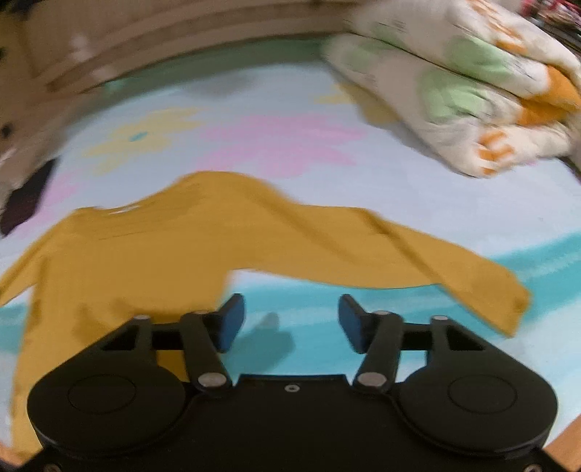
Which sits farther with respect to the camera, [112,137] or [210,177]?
[112,137]

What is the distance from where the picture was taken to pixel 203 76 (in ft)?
2.302

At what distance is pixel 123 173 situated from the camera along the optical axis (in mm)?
443

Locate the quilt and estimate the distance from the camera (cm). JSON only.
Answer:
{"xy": [472, 90], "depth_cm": 28.0}

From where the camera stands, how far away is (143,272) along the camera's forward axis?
0.948ft

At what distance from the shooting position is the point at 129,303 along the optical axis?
0.872 ft

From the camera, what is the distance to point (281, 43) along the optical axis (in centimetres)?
81.8

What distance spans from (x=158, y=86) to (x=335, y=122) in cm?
66.2

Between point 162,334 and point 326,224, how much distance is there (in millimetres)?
238

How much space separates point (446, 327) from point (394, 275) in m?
0.188

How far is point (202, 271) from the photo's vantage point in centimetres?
28.4

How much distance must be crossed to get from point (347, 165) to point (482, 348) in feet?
1.132

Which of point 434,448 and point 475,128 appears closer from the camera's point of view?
point 434,448

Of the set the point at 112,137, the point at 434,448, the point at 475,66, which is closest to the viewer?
the point at 434,448

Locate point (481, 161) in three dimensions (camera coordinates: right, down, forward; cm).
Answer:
(28.4, -11.9, 32.3)

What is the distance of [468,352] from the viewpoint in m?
0.059

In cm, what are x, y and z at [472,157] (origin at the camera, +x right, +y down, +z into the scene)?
(26.7, -12.4, 32.6)

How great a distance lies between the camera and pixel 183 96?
627 millimetres
